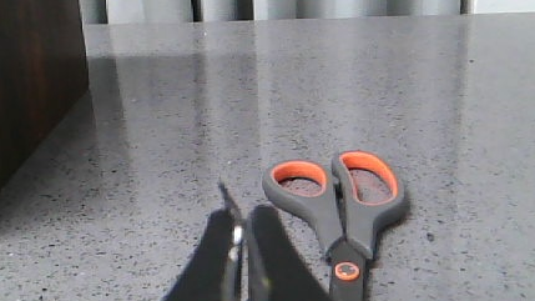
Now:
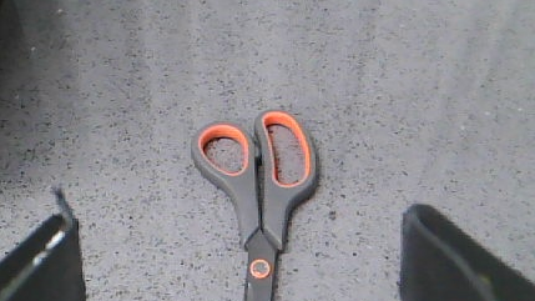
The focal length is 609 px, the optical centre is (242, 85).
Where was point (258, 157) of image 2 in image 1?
[338, 185]
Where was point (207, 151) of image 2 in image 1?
[280, 185]
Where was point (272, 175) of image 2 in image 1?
[354, 196]
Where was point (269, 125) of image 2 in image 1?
[349, 168]
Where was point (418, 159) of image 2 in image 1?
[525, 193]
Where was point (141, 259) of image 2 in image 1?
hidden
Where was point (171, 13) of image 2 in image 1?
[242, 98]
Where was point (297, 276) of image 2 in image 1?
[393, 288]
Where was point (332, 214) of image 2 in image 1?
[429, 236]
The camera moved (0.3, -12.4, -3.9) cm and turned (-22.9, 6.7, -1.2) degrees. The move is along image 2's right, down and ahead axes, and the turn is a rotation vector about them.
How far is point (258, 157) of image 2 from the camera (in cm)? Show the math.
In image 1: (338, 185)
Lens distortion: small
Without the rotation = (338, 185) rotated by (22.9, -6.7, 1.2) degrees = (266, -61)
Parallax in y = -61 − 157 = -218 px
Pixels from centre = -61 − 85 = -146 px
Depth = (focal length × move down − pixels from centre × move ahead) / parallax = (609 × (-12.4) − (-146) × (-3.9)) / (-218) = (-7551.6 − 569.4) / (-218) = -8121 / (-218) = 37.3 cm
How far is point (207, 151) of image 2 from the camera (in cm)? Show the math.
In image 1: (280, 185)
Lens distortion: small
Without the rotation = (280, 185) rotated by (22.9, -6.7, 1.2) degrees = (208, -62)
Parallax in y = -62 − 151 = -213 px
Pixels from centre = -62 − 85 = -147 px
Depth = (focal length × move down − pixels from centre × move ahead) / parallax = (609 × (-12.4) − (-147) × (-3.9)) / (-213) = (-7551.6 − 573.3) / (-213) = -8124.9 / (-213) = 38.1 cm
